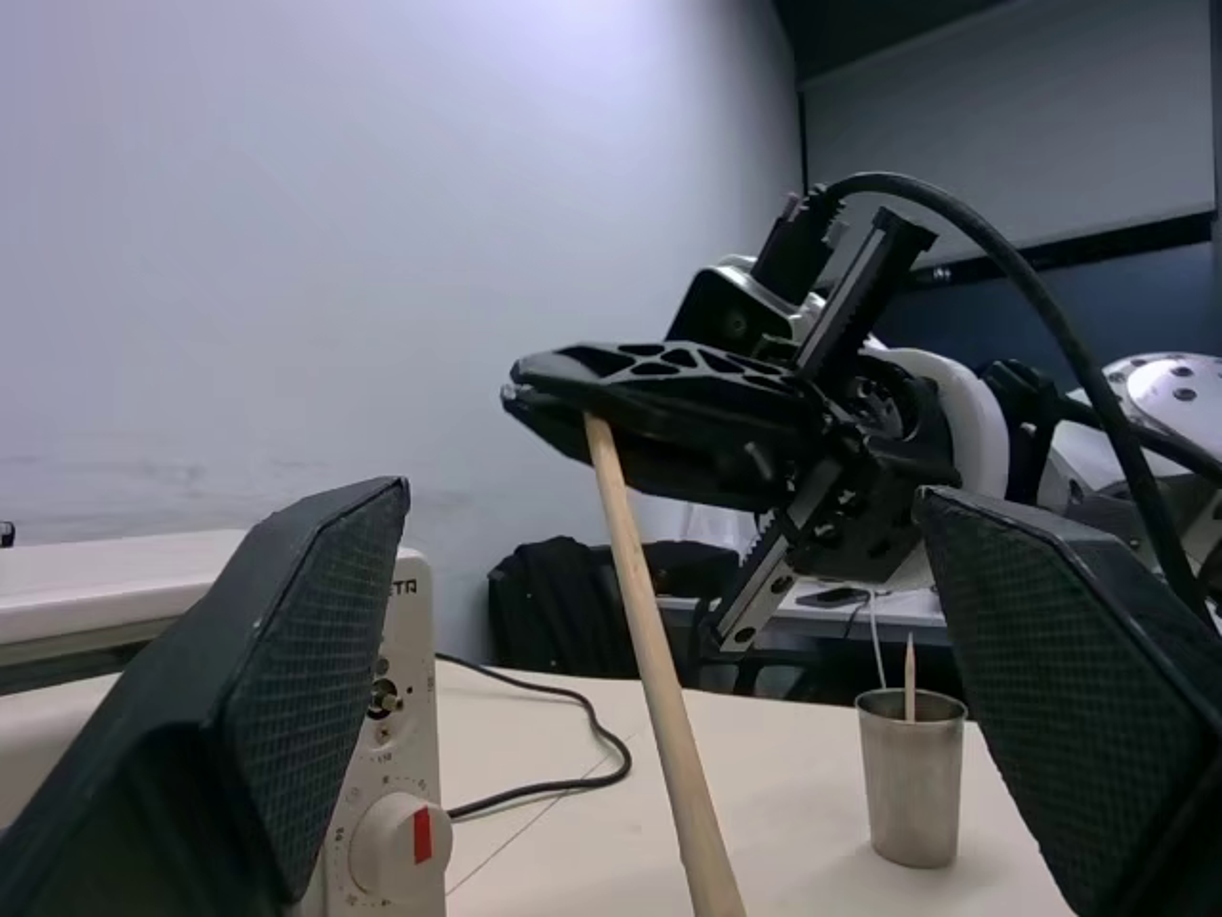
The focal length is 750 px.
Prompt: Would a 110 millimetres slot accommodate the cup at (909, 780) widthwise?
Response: Yes

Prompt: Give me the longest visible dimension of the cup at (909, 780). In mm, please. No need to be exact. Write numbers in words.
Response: Eighty-one millimetres

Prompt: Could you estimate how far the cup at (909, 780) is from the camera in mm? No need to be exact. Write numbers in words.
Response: Four hundred twelve millimetres

